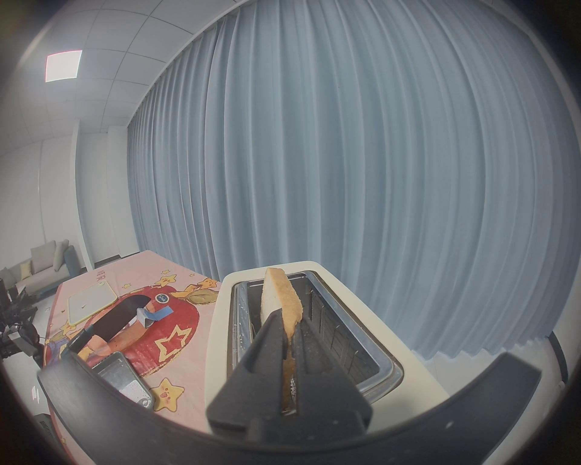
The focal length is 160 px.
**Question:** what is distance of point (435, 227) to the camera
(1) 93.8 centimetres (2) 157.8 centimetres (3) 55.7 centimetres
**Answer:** 3

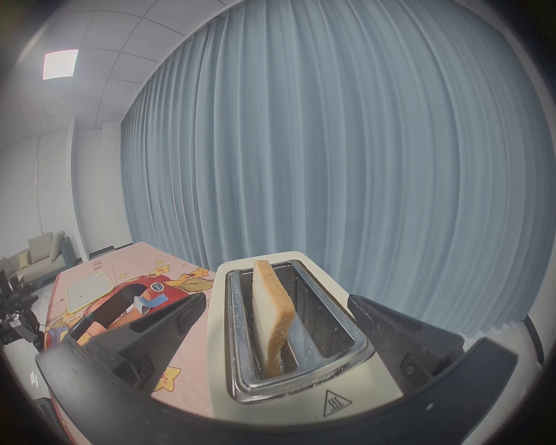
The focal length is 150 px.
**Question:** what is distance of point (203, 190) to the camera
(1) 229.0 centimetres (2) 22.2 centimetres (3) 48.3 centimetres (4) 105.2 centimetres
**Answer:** 4

